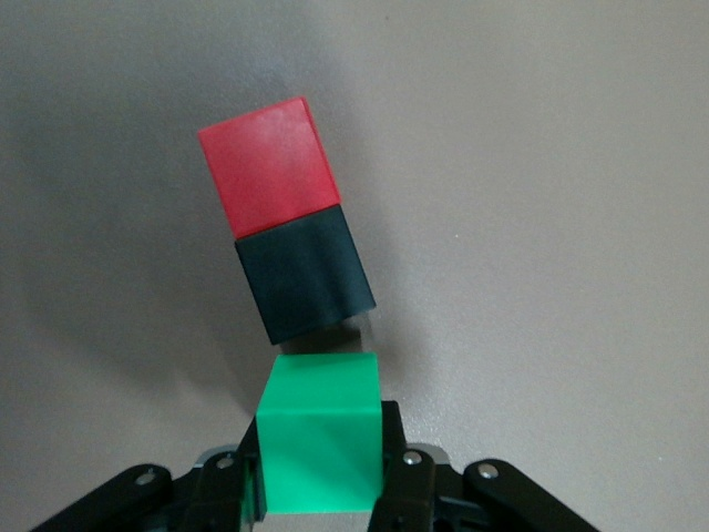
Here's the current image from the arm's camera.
Between the spot at pixel x=574, y=246 and the black cube located at x=305, y=278, the lens is nearest to the black cube located at x=305, y=278.
The direct distance between the black cube located at x=305, y=278 and the green cube located at x=319, y=444 works out to 4.7 cm.
The green cube located at x=319, y=444 appears at a camera distance of 11.9 cm.
